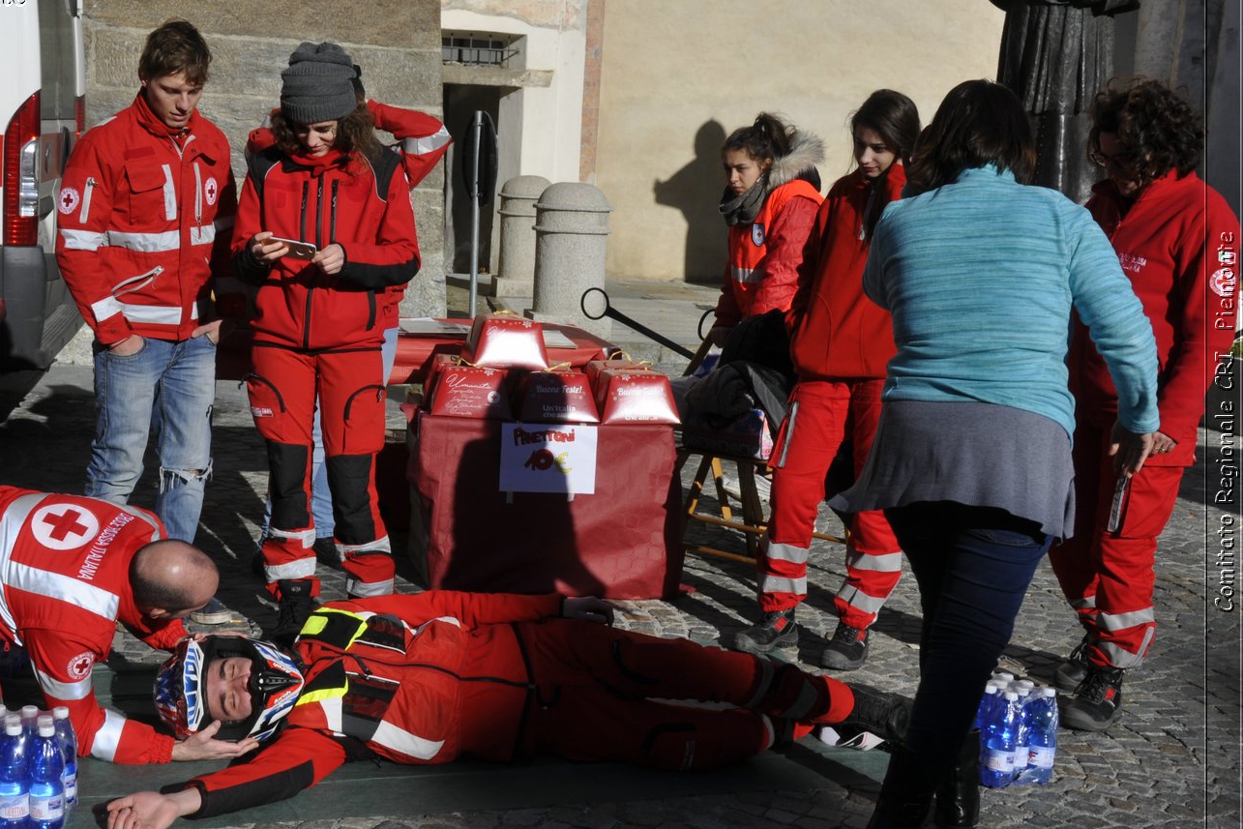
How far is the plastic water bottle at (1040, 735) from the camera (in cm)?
423.4
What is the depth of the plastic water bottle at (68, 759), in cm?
379.1
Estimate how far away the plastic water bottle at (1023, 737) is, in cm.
420.7
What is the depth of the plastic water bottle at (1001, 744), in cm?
418.0
